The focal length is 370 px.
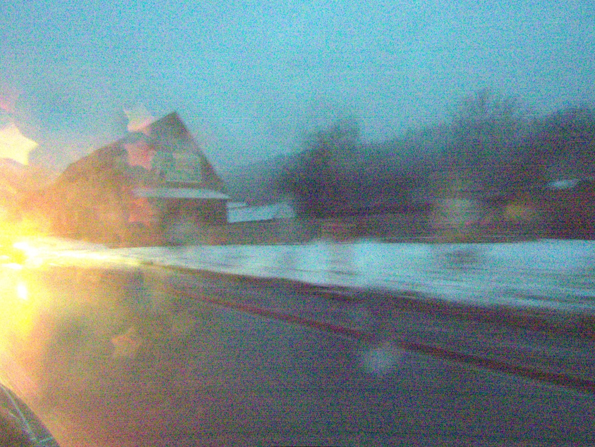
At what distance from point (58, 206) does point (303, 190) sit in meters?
32.3

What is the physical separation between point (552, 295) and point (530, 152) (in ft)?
93.4

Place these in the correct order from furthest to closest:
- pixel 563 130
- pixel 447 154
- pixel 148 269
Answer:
pixel 563 130, pixel 148 269, pixel 447 154

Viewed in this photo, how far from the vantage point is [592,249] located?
1098cm

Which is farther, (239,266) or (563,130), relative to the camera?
(563,130)

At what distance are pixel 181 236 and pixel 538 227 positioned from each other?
1039 inches

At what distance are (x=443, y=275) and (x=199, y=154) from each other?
106 feet

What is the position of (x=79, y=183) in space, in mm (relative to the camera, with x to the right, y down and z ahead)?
(-22563, -4051, 39319)

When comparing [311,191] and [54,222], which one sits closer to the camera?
[311,191]

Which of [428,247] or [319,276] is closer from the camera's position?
[319,276]

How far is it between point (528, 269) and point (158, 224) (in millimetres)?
29417

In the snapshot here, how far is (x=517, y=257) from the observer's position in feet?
30.8

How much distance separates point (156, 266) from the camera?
12118 millimetres

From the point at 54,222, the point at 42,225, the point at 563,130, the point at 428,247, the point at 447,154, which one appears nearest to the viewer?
the point at 447,154

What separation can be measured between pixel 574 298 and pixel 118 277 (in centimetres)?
1062

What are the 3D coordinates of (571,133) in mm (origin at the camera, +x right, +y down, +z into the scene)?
(22043, -7005, 29031)

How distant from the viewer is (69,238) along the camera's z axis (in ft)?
123

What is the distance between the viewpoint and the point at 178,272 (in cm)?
1086

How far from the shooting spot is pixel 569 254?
32.2ft

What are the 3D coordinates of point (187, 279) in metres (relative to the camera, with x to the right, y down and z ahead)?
(-2.85, 1.43, 9.80)

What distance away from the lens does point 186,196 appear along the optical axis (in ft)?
111

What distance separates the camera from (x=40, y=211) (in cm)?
5003

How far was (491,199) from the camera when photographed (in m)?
48.5
